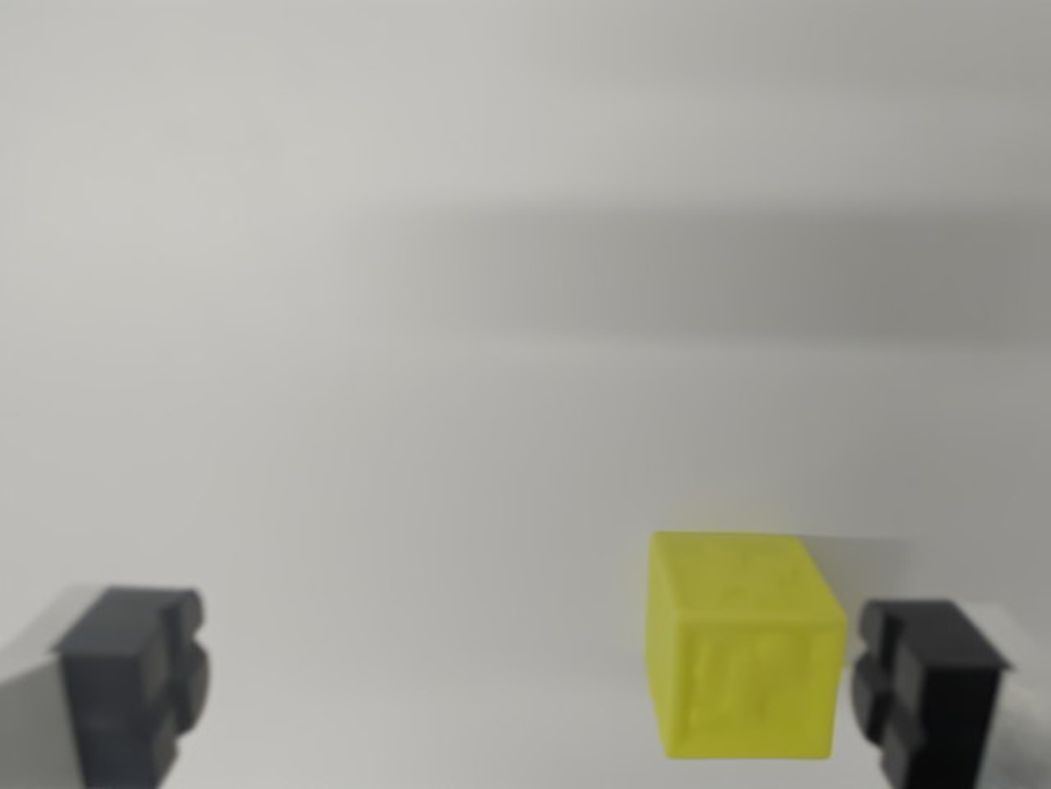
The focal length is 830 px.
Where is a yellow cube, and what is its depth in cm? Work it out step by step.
Pixel: (746, 623)
Edge pixels: (744, 756), (747, 534)
Size in pixels = √((747 − 744)² + (756 − 534)²) = 222 px
Physical size ≈ 7.3 cm
Depth = focal length × physical size ÷ size in pixels = 830 × 7.3 ÷ 222 = 27.3 cm
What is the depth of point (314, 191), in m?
0.271
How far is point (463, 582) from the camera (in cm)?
31.1
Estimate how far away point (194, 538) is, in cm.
30.6
